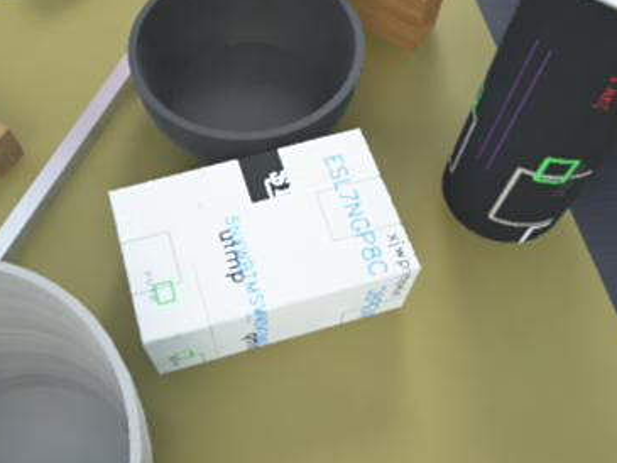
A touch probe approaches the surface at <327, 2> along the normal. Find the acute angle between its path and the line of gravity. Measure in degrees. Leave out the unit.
86
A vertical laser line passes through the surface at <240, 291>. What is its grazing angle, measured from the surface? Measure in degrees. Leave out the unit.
90
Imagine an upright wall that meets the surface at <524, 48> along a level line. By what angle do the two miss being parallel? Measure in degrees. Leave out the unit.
0
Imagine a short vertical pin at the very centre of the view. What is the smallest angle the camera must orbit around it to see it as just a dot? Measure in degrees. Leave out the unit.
28
